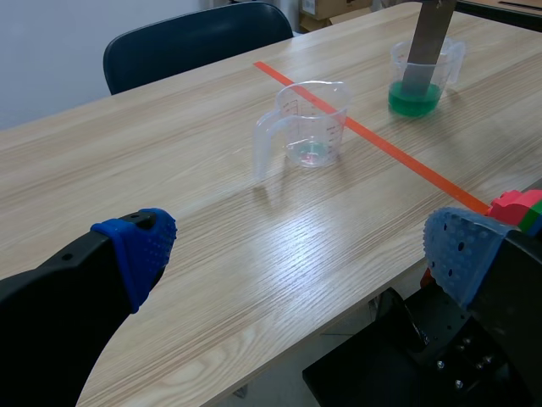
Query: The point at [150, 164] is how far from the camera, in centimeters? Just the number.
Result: 48.2
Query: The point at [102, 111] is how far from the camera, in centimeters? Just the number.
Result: 60.1
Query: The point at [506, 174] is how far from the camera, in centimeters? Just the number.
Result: 41.1
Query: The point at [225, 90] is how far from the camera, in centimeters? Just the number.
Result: 61.9
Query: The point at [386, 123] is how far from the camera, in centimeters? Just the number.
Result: 50.5
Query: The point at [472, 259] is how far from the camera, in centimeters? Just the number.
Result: 8.4
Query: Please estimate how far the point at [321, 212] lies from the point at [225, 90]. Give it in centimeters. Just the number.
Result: 35.2
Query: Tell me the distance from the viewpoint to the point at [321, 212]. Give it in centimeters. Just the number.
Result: 39.1
